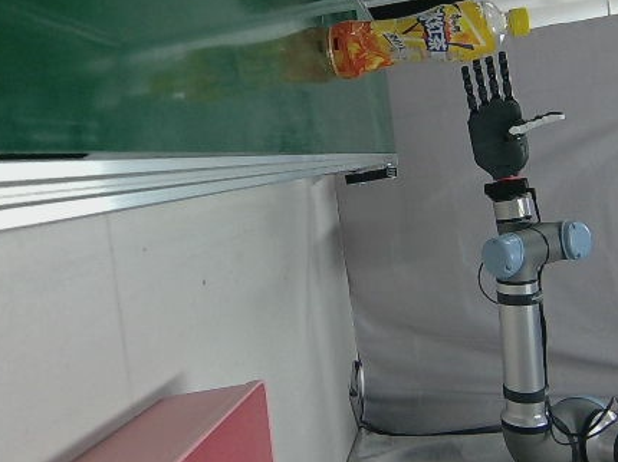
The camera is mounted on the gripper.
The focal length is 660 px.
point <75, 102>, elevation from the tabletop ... 0.000 meters
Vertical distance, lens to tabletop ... 0.114 meters
